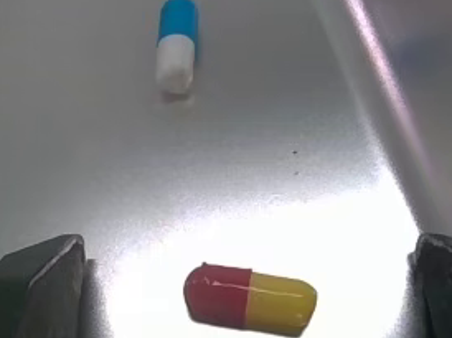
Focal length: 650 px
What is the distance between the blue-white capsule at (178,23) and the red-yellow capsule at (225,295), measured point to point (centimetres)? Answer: 5.1
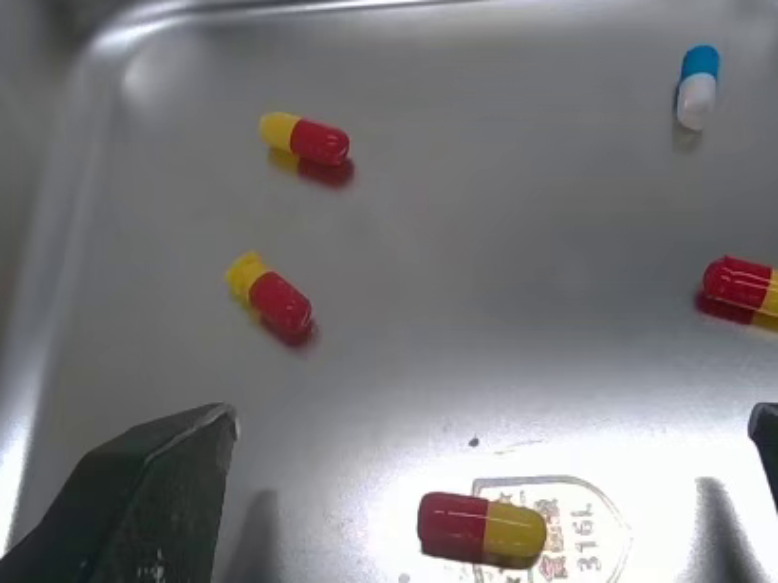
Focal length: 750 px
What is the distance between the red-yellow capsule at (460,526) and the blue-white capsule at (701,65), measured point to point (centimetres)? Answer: 10.5
